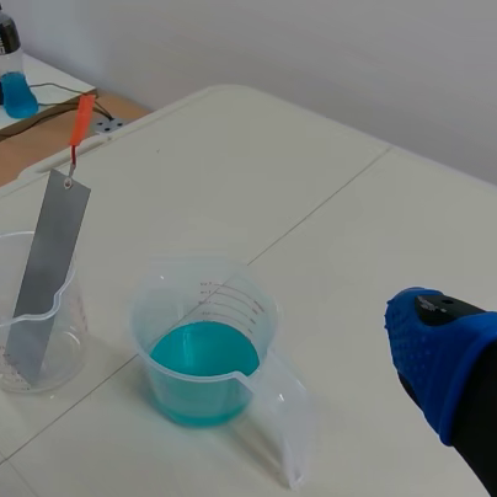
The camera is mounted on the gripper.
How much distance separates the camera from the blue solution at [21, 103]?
The distance between the lens and the blue solution at [21, 103] is 99.3 centimetres.
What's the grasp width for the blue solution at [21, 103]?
A gripper closing on the blue solution at [21, 103] needs an opening of about 6.0 centimetres.
